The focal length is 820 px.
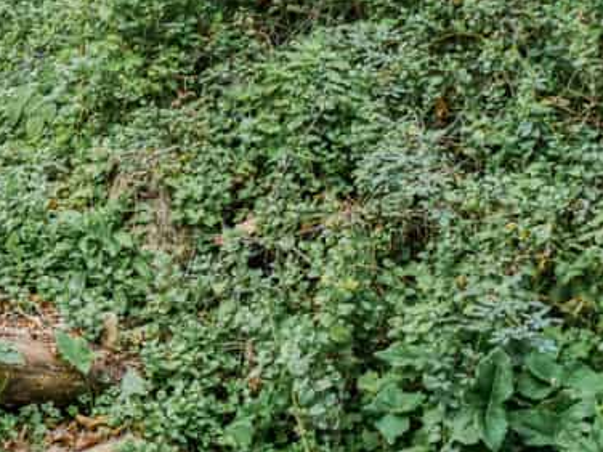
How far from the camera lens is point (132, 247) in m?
4.33

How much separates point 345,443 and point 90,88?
109 inches

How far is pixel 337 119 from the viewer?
4.45 meters

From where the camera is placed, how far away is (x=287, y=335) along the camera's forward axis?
363cm

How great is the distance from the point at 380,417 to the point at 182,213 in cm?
147

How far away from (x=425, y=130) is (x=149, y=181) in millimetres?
1509

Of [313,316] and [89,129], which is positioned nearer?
[313,316]

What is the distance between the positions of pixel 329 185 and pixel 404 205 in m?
0.47

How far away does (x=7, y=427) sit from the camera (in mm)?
3423

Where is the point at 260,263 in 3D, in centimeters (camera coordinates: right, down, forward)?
(-23, 18, 424)

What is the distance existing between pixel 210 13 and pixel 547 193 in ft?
7.97

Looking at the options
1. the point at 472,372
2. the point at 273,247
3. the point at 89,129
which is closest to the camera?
the point at 472,372

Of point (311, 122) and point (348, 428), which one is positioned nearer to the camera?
point (348, 428)

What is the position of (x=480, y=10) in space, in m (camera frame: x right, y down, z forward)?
(0.97, -1.22, 4.79)

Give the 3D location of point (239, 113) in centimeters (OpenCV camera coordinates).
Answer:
(-36, -65, 469)

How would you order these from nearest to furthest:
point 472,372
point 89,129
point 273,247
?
1. point 472,372
2. point 273,247
3. point 89,129

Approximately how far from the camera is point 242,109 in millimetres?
4682

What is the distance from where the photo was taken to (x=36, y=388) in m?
3.60

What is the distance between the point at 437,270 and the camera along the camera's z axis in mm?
3779

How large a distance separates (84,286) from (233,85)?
149 cm

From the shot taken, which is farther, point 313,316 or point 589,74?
point 589,74

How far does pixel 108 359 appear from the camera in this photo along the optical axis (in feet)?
12.7

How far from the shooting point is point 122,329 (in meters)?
4.06
